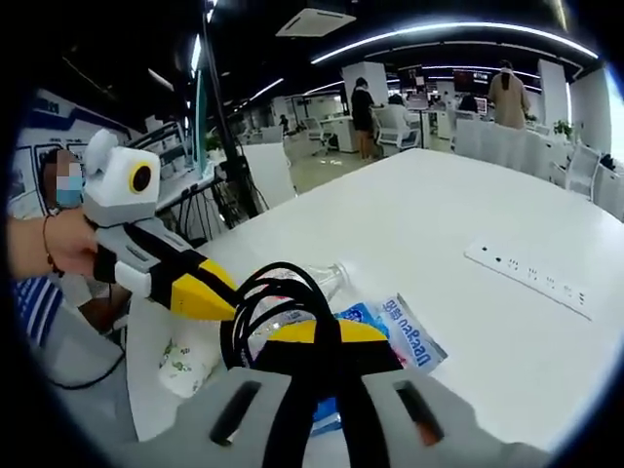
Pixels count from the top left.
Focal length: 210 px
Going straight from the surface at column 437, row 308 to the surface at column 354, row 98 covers 3.57 metres.
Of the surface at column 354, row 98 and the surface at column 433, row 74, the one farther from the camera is the surface at column 433, row 74.
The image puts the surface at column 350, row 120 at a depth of 3.68 metres.
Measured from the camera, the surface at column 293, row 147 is 4.55 metres away.
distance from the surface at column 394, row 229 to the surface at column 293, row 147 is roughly 4.65 metres
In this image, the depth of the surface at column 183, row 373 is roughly 0.14 metres.
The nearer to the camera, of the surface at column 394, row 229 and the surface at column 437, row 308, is the surface at column 437, row 308.
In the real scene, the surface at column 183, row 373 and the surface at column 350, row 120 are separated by 4.27 metres, point to point.
